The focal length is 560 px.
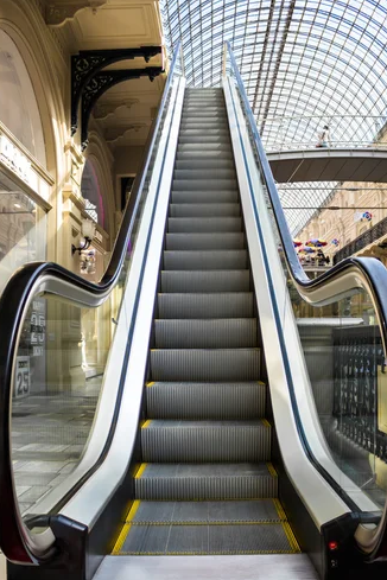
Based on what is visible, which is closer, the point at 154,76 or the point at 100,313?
the point at 100,313

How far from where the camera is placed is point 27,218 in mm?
8623

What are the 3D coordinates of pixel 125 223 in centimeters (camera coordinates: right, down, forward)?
(-45, -44, 367)

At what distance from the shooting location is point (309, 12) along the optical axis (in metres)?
31.9

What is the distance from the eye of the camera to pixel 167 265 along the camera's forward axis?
15.9 feet

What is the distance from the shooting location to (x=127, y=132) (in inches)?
559

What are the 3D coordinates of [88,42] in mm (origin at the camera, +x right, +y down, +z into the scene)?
(-1842, -4351, 9920)

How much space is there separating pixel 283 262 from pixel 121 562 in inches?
85.1

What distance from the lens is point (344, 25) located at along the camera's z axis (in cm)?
3201

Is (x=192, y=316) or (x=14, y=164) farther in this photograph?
(x=14, y=164)

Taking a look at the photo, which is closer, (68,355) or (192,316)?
(68,355)

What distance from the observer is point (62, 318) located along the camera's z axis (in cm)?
221

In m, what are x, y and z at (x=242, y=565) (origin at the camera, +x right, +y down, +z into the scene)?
(0.19, 1.05, 2.10)

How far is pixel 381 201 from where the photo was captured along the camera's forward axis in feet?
101

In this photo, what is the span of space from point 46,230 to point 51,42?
2.96 meters

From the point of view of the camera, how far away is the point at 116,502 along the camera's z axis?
2.42 metres

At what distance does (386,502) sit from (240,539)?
895 mm

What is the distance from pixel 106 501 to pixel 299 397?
3.87 ft

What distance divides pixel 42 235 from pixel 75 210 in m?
1.27

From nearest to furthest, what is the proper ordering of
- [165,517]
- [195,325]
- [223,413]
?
[165,517], [223,413], [195,325]

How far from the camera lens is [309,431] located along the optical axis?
2727 mm

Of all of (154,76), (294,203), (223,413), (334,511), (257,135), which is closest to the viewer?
(334,511)

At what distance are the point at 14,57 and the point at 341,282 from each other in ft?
24.5
